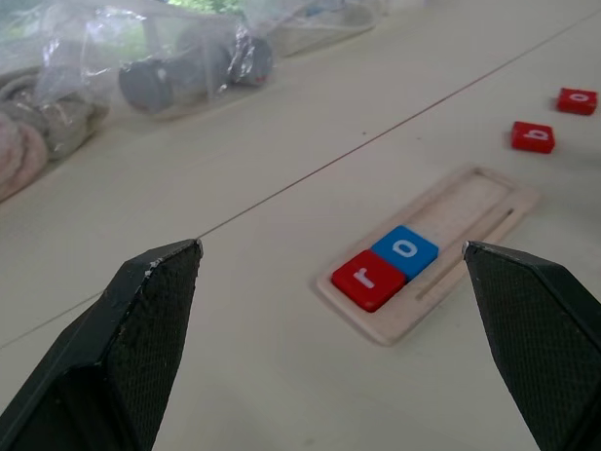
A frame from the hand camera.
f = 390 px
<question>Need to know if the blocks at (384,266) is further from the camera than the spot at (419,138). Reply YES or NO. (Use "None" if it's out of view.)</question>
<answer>NO</answer>
